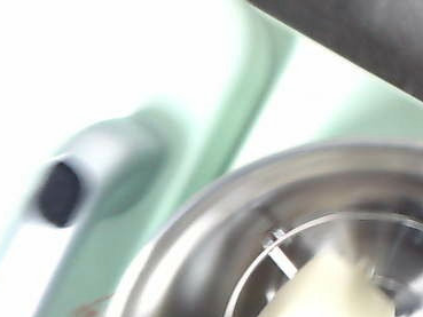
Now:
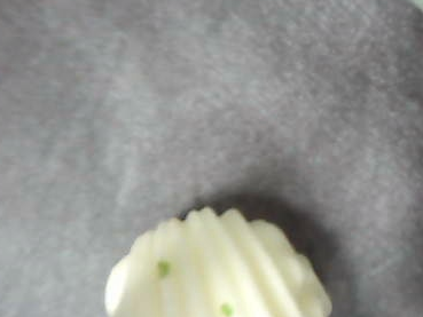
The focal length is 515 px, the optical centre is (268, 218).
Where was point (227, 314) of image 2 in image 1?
out of view
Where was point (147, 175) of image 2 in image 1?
out of view
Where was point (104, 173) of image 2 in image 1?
out of view
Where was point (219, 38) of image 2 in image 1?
out of view
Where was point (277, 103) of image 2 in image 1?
out of view
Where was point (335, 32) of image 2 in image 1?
out of view
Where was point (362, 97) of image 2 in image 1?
out of view
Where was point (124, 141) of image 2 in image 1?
out of view
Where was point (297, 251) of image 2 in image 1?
out of view
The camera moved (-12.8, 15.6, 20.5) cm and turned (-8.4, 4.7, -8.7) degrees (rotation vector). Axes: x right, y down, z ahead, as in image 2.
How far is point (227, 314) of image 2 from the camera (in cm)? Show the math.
In image 1: out of view, so can't triangulate
Depth ~ 10.5 cm
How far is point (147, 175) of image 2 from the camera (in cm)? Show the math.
In image 1: out of view, so can't triangulate
Depth ~ 13.5 cm
